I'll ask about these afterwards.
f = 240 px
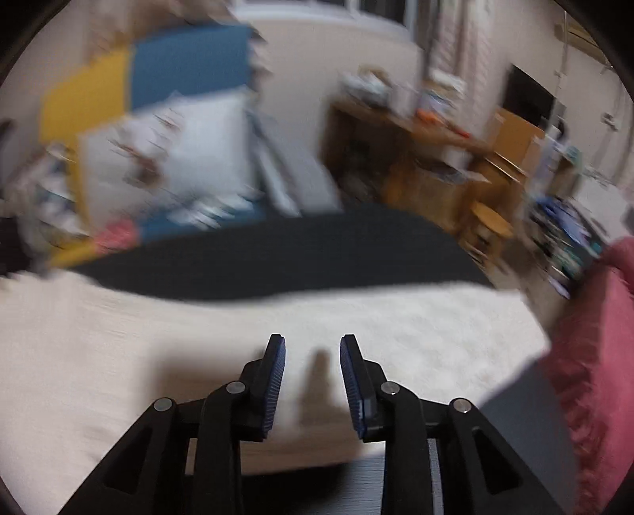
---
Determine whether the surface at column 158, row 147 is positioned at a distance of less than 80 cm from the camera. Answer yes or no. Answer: Yes
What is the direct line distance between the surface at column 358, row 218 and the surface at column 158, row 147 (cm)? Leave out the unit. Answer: 51.7
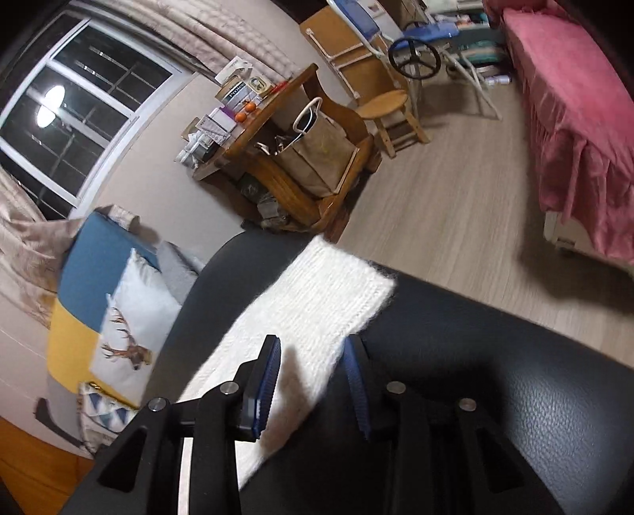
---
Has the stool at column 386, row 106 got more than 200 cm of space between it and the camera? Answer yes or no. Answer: No
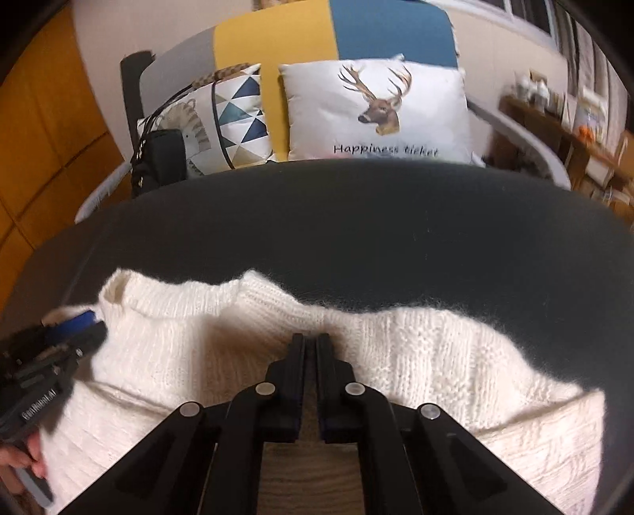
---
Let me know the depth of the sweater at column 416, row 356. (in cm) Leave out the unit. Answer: 10.2
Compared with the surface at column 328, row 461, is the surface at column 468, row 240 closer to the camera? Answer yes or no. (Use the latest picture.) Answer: No
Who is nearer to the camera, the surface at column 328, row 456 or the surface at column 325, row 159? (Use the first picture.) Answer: surface at column 328, row 456
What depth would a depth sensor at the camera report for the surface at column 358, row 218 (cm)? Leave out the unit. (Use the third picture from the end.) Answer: 26.3
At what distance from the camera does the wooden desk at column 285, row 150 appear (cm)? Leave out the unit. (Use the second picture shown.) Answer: 70.8
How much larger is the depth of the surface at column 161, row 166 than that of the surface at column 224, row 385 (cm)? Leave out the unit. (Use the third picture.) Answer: 41.1
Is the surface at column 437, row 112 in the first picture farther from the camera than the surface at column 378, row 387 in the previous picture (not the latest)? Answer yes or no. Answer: Yes
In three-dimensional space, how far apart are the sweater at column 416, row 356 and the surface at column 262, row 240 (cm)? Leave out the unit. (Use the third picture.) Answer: 12.9
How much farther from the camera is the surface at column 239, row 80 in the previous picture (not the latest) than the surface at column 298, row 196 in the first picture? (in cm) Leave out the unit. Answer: 35.4
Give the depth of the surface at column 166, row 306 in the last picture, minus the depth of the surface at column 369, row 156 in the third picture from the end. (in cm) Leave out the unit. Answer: -81.5
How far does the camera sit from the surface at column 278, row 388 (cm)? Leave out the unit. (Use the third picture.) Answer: 7.5
